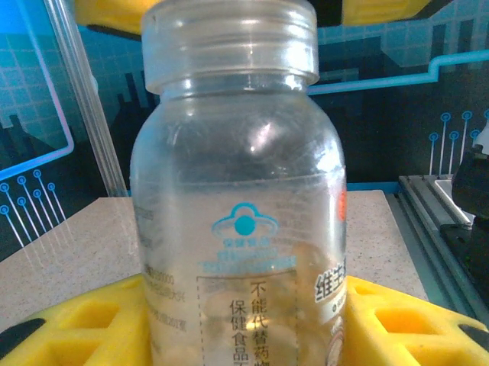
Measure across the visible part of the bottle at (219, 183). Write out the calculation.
Physical span ≈ 4.2 cm
Endpoints: (131, 183), (344, 183)
Apparent span = 344 − 131 = 213 px
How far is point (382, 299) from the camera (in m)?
0.073
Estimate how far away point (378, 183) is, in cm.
66.5
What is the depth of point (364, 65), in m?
0.584
